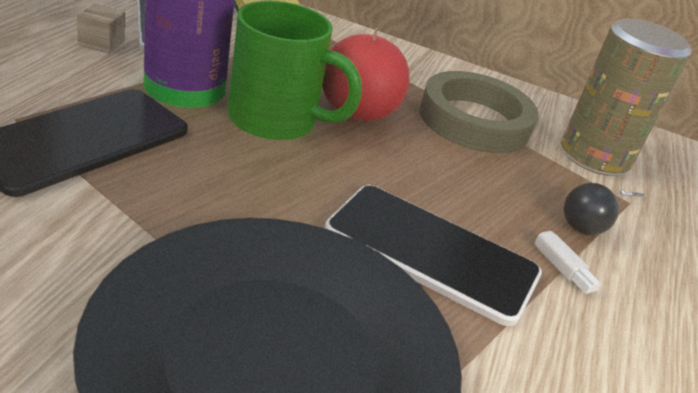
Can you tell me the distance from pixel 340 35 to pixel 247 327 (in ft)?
1.43

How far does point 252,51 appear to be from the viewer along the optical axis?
1.714ft

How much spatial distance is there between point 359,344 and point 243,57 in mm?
246

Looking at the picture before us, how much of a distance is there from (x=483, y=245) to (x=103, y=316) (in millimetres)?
255

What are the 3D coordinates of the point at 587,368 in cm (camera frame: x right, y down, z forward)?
(14.5, 10.4, 42.7)

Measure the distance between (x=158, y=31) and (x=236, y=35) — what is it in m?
0.06

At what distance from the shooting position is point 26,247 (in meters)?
0.42

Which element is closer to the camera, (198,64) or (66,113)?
(66,113)

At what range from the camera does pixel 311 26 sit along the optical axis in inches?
22.47

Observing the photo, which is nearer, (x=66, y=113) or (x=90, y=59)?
(x=66, y=113)

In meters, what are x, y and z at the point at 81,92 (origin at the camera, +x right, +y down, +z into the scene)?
(-0.215, -0.083, 0.564)

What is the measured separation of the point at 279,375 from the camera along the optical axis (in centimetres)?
37.1

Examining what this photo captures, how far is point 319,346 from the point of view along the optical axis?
0.39 m

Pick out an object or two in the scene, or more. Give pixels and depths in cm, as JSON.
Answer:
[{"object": "can", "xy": [624, 95], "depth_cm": 57.3}, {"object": "mug", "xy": [284, 71], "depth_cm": 52.6}, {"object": "ball", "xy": [591, 209], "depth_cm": 51.2}]

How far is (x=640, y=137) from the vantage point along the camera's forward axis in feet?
1.96

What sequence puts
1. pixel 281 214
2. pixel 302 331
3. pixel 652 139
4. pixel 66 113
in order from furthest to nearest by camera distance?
pixel 652 139 → pixel 66 113 → pixel 281 214 → pixel 302 331

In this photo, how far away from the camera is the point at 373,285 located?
42.9 centimetres

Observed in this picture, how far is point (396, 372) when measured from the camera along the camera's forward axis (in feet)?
1.26
